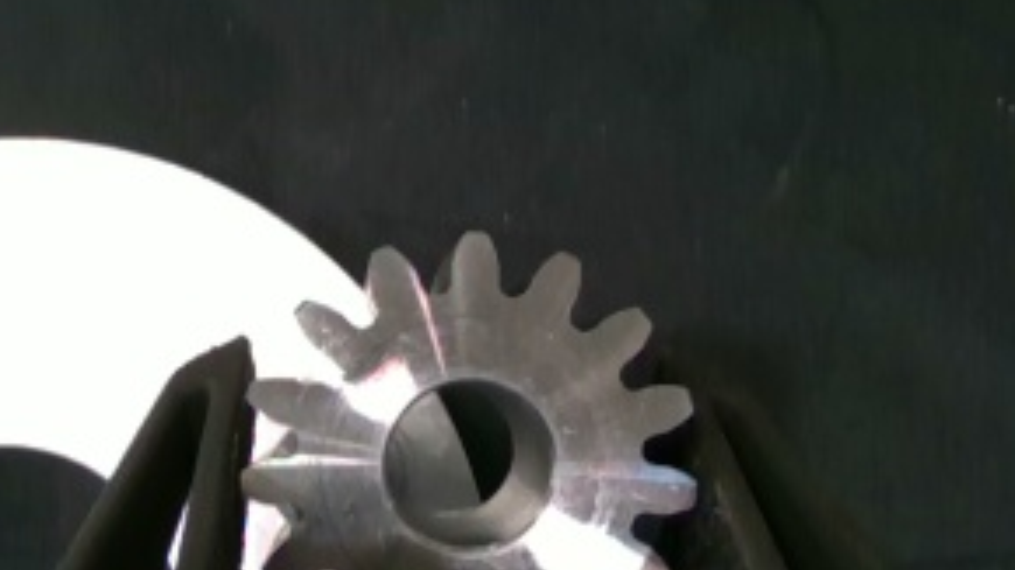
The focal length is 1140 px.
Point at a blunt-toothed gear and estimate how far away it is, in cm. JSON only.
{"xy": [467, 557], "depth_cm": 10.8}
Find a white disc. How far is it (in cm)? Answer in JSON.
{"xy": [40, 264], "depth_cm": 15.9}
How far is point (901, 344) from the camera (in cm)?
15.6
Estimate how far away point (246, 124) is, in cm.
16.5
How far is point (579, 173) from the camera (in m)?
0.16
